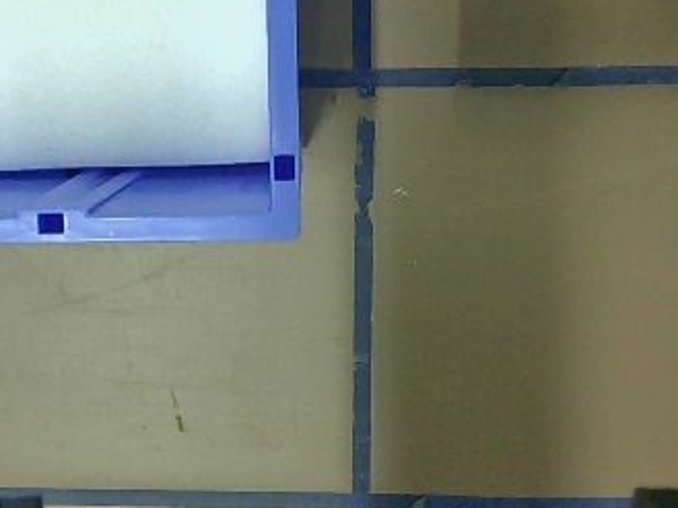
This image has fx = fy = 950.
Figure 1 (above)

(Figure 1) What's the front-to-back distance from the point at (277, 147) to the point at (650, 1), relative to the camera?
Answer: 12.3 cm
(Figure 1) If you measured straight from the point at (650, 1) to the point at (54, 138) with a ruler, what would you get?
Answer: 31.7 cm
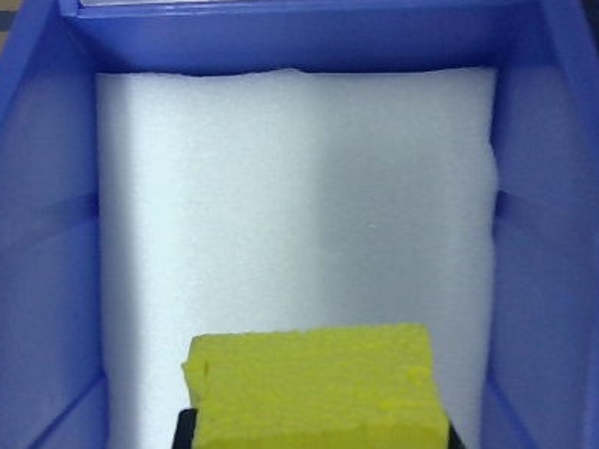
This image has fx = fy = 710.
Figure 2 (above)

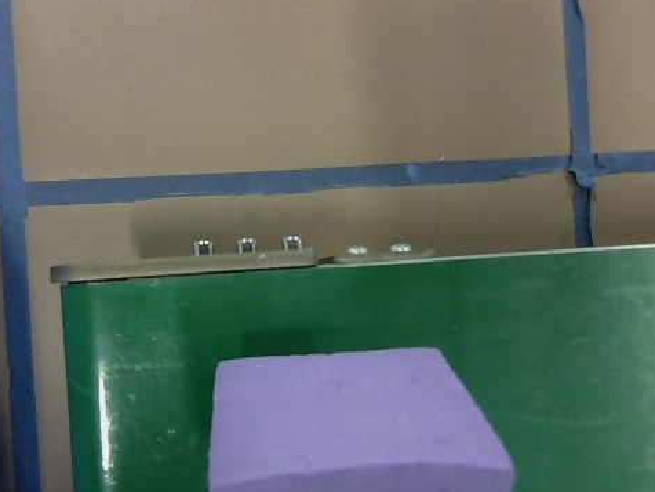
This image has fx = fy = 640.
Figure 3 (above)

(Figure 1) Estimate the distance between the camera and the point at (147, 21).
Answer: 46.9 cm
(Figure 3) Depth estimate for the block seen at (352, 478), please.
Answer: 11.5 cm
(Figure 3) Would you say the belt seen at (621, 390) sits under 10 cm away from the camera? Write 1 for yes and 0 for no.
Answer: 0
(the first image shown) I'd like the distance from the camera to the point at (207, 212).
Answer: 39.0 cm
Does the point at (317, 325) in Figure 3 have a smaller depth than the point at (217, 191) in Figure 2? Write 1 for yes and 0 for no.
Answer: 1
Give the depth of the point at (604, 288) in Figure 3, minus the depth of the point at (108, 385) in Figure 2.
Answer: -10.7 cm
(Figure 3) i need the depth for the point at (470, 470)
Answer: 11.7 cm
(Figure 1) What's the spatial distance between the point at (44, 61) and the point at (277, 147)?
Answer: 16.6 cm
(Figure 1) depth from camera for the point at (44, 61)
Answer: 47.2 cm
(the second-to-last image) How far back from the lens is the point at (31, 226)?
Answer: 24.8 cm
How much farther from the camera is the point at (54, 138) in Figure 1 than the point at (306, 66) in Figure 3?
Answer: 20.6 cm
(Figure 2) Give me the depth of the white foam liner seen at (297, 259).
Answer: 31.2 cm
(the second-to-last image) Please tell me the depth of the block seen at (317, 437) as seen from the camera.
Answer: 13.7 cm
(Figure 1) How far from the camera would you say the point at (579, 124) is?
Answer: 51.4 cm
